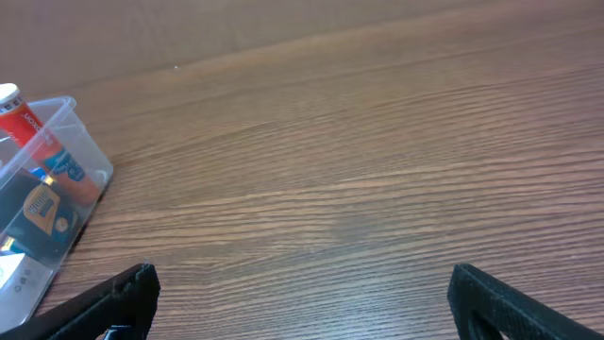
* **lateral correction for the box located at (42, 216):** left
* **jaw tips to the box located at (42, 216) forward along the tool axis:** 6 inches
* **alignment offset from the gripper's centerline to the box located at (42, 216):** left: 9 inches and down: 3 inches
